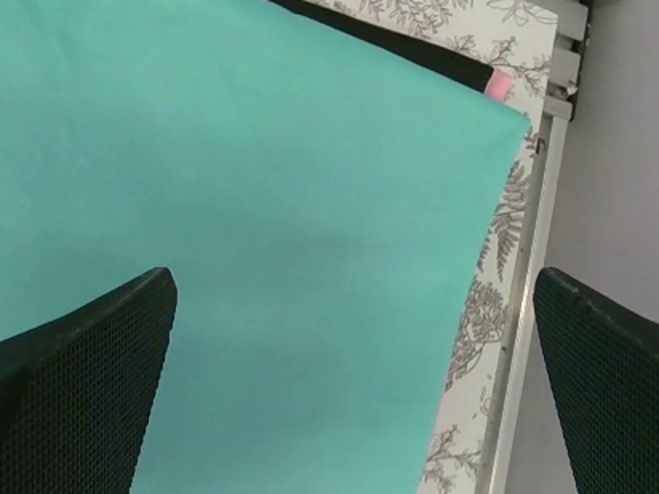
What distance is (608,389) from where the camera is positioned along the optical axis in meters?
0.105

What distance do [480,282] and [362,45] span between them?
13.7 cm

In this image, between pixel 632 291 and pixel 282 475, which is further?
pixel 632 291

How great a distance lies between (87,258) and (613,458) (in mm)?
190

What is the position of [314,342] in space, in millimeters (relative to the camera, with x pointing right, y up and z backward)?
(-6, -39, -262)

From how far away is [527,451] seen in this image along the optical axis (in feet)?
1.138

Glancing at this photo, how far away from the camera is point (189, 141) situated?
242 millimetres

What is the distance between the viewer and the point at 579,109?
36.3cm

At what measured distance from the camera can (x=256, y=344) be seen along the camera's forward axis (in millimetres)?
254

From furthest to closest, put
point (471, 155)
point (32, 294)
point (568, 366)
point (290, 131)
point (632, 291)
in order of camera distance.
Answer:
1. point (632, 291)
2. point (471, 155)
3. point (290, 131)
4. point (32, 294)
5. point (568, 366)

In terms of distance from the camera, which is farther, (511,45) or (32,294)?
(511,45)

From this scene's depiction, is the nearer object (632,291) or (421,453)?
(421,453)

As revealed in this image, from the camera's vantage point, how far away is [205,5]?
241 millimetres

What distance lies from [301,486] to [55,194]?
15.0 centimetres

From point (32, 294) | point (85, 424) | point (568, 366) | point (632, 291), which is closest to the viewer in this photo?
point (85, 424)

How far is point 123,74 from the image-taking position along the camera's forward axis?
0.766 ft

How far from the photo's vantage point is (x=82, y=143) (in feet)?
0.755

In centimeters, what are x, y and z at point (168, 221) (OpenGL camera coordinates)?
(-6.1, 1.0, -24.1)

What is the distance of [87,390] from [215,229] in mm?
145

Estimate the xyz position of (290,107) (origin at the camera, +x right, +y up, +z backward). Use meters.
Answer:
(-0.016, 0.056, -0.252)

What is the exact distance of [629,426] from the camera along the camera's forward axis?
0.318 ft

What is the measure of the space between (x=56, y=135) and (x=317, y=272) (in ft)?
0.365

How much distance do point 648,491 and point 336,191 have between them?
185 mm
